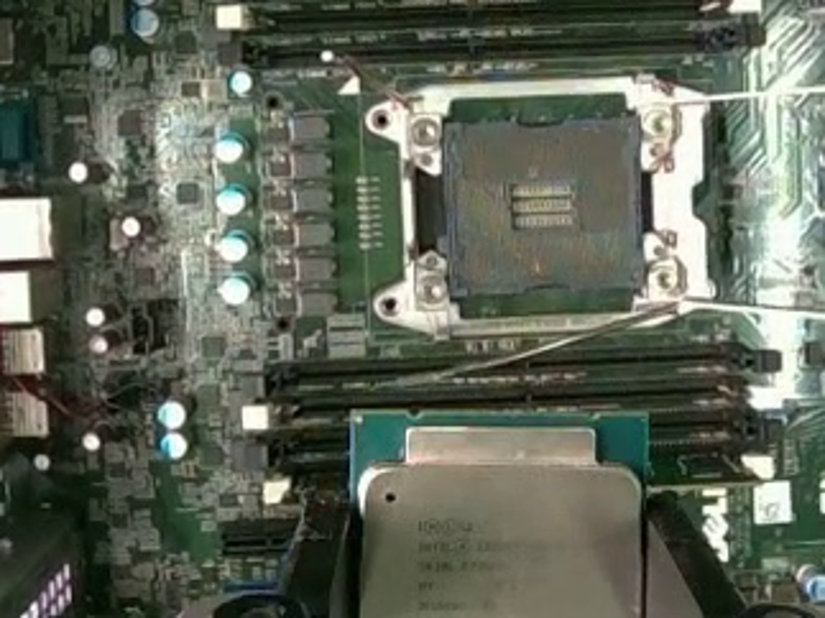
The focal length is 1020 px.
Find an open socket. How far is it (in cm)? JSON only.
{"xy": [537, 215], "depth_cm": 30.4}
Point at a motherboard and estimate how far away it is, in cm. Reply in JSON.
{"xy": [141, 151], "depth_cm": 30.3}
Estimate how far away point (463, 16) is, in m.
0.30
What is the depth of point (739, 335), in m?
0.31
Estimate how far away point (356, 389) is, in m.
0.30
